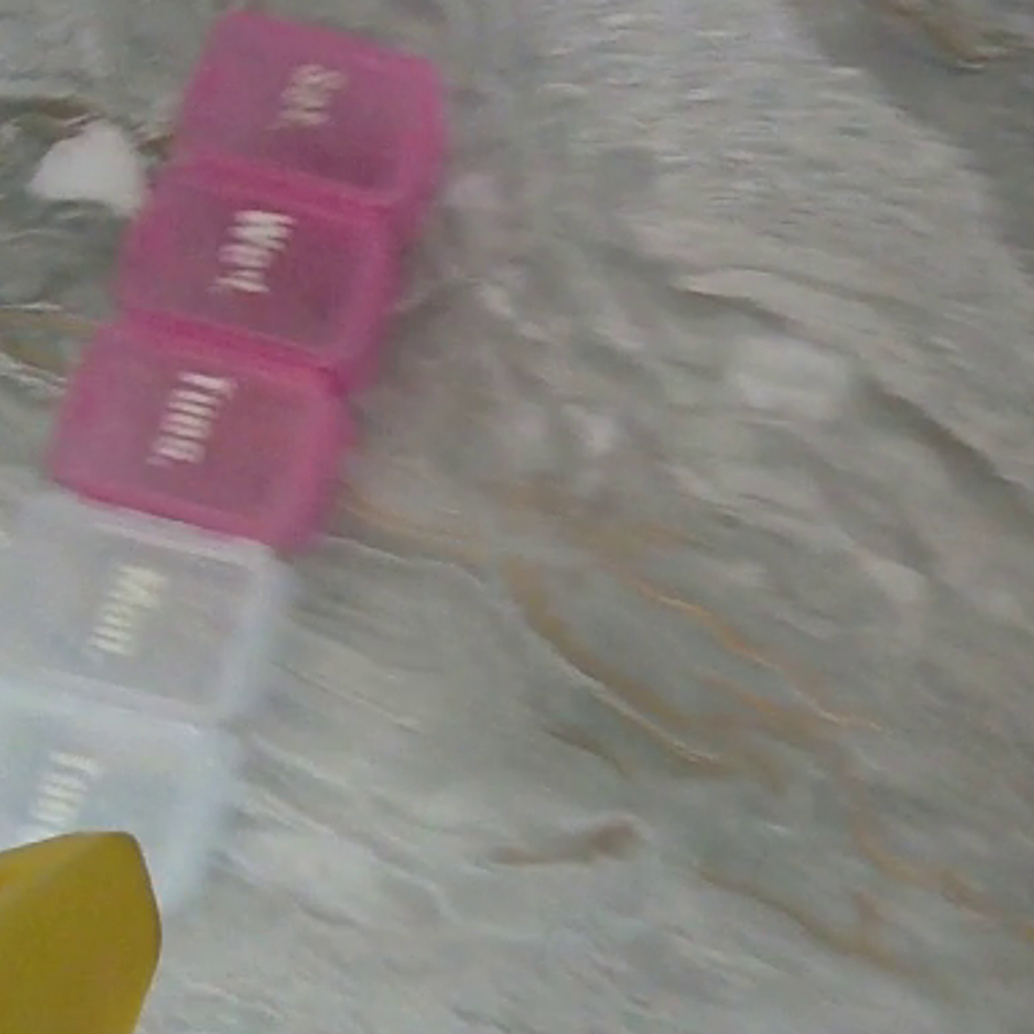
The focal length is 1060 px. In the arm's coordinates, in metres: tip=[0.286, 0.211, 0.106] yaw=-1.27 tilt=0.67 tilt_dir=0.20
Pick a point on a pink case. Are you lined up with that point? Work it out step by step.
Pink case: pixel (187, 433)
Going straight down, the gripper lands at: (634, 800)
Gap right in the image ≈ -0.070 m
Gap up in the image ≈ 0.058 m
Image right, in the arm's axes = (cos(yaw), sin(yaw)) = (cos(-1.27), sin(-1.27)) = (0.296, -0.955)
Image up, in the arm's axes = (-sin(yaw), cos(yaw)) = (0.955, 0.296)
Move = gap right * image right + gap up * image up = -0.070 * (0.296, -0.955) + 0.058 * (0.955, 0.296) = (0.035, 0.084) m
Target = tip + move = (0.286, 0.211) + (0.035, 0.084) = (0.321, 0.295) m
Distance to move = sqrt(0.035^2 + 0.084^2) = 0.091 m
Lined up (within 0.02 m)? 0.091 >= 0.02, so no
